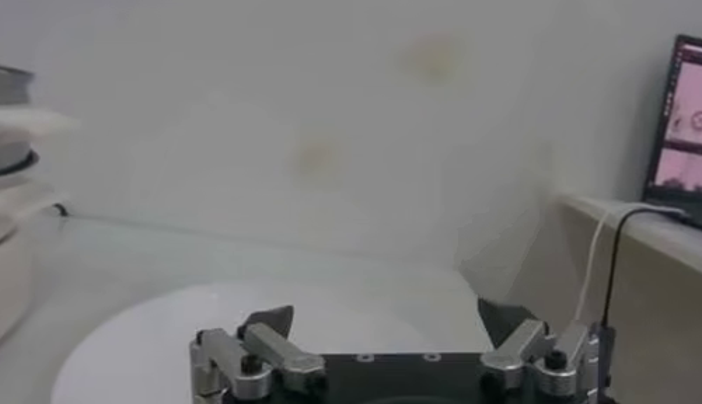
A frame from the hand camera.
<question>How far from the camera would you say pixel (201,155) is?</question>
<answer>around 70.7 cm</answer>
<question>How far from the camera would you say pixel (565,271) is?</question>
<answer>around 76.7 cm</answer>
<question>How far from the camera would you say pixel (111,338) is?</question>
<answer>around 38.6 cm</answer>
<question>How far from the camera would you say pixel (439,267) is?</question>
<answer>around 74.1 cm</answer>
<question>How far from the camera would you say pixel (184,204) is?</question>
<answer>around 71.8 cm</answer>
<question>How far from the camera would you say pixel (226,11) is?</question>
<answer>around 67.4 cm</answer>
